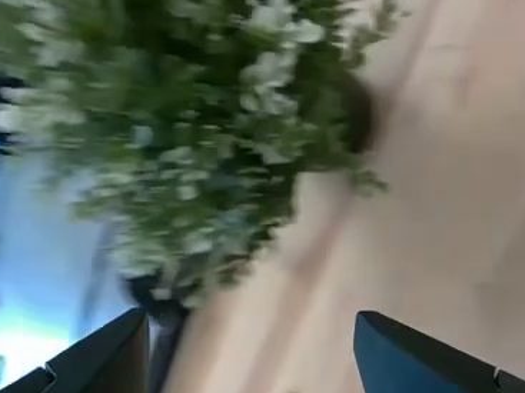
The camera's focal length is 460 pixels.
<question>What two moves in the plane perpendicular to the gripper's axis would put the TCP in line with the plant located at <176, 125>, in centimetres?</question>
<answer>Left: 2 cm / up: 4 cm.</answer>
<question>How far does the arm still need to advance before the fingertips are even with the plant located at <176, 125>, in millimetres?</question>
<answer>About 63 mm.</answer>
